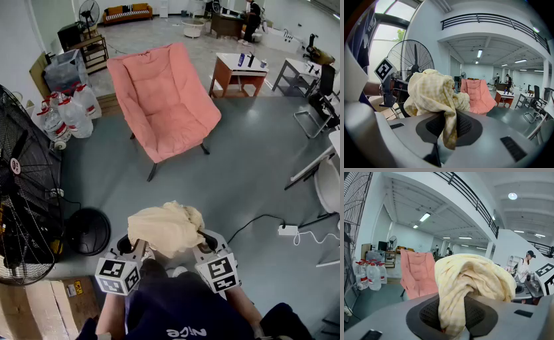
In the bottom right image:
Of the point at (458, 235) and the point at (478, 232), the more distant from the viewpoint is the point at (458, 235).
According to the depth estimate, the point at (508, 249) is 11.7 feet from the camera.
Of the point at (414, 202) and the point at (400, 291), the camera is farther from the point at (414, 202).
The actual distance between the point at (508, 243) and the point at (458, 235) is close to 12.2 feet.
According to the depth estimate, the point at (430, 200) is 6.6 feet from the camera.
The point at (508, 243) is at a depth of 11.9 feet.
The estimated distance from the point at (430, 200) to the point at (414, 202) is 2.7 feet.
